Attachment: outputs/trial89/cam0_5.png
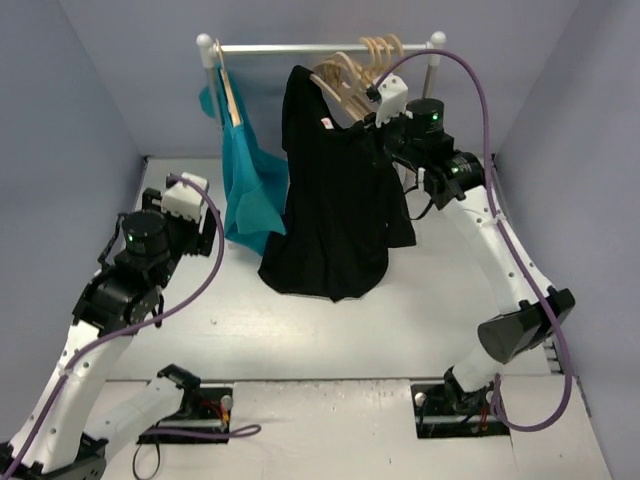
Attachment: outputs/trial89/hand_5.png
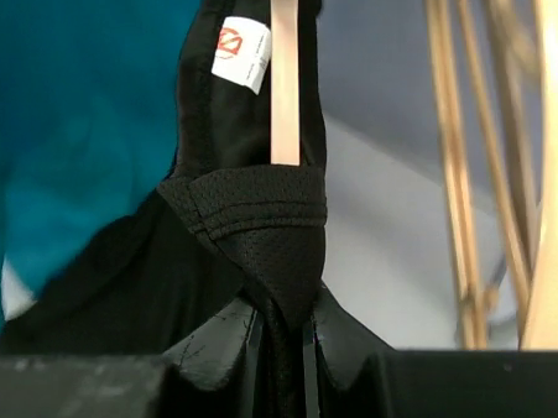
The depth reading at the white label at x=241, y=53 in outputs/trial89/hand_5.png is 131 mm.
